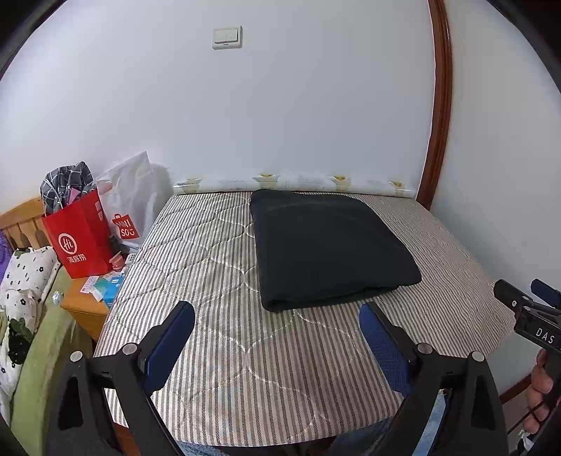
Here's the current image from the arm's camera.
With the surface at (358, 396) set to zero depth, the surface at (366, 234) sits at 15.9 cm.
With the surface at (209, 236) set to zero depth, the surface at (203, 109) sits at 8.2 cm.
With the surface at (324, 261) set to zero depth, the surface at (131, 84) sits at 13.8 cm.
The vector from the surface at (358, 396) to the surface at (203, 109) has a length of 76.2 cm.
Looking through the camera, the surface at (339, 157) is about 67.7 cm away.
The surface at (324, 261) and the surface at (366, 234) are 11.1 cm apart.
